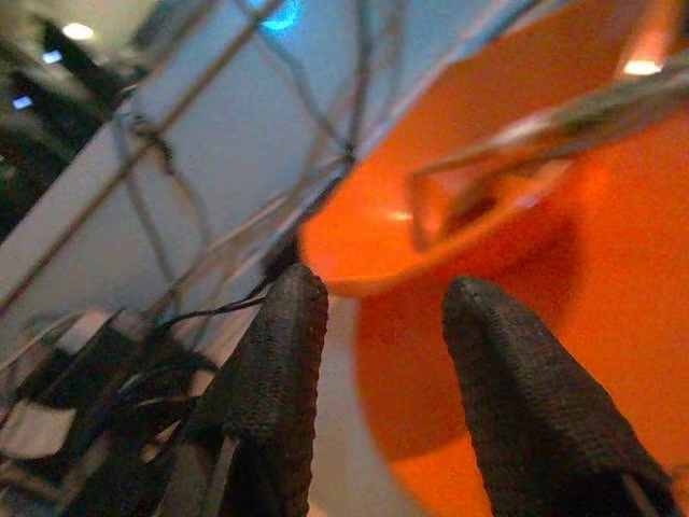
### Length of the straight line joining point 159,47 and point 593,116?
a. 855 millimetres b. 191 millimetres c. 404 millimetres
c

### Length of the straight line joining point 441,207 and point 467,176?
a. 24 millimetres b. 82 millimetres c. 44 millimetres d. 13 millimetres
a

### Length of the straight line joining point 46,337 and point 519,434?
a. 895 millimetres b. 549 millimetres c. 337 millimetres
b

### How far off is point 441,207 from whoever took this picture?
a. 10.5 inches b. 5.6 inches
a

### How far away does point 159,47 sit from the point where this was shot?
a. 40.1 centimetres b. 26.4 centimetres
a

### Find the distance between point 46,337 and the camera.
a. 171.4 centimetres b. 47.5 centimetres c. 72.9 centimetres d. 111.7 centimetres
b

